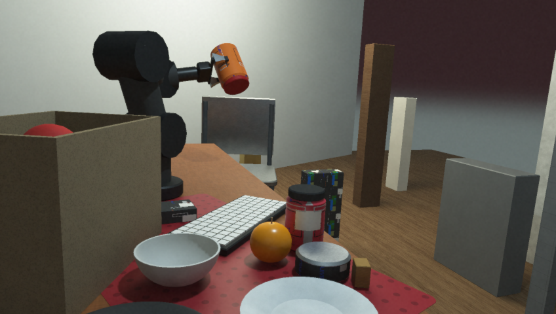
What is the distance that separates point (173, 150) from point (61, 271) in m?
0.531

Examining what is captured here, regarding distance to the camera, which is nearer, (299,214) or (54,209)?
(54,209)

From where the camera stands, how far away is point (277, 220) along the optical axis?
0.844 metres

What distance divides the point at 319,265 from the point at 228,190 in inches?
20.87

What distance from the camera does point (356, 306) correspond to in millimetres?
504

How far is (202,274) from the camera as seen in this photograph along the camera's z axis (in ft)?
1.784

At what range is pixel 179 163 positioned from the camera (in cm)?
137.1

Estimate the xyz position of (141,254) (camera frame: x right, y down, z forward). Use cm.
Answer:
(-19.9, 14.3, 57.7)

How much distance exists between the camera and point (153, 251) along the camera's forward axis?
60.0cm

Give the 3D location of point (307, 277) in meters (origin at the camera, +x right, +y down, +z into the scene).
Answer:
(0.044, 0.177, 0.582)

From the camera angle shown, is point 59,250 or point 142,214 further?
point 142,214

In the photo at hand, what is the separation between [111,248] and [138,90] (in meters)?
0.429

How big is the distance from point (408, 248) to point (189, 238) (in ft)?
6.594

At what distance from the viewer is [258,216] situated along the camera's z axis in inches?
32.06

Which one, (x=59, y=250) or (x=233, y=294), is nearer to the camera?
(x=59, y=250)

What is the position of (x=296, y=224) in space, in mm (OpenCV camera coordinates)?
(31, 115, 672)

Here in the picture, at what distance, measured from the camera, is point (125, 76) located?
85.5 cm

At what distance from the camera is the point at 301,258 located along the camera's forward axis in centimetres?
58.9

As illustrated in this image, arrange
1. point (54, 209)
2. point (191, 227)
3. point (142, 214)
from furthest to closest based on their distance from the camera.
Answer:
point (191, 227) > point (142, 214) > point (54, 209)

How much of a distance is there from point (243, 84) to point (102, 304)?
82.4 cm

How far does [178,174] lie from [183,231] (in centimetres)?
52.0

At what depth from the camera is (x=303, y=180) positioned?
2.209 metres

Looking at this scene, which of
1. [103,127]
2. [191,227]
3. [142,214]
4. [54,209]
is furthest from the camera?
[191,227]
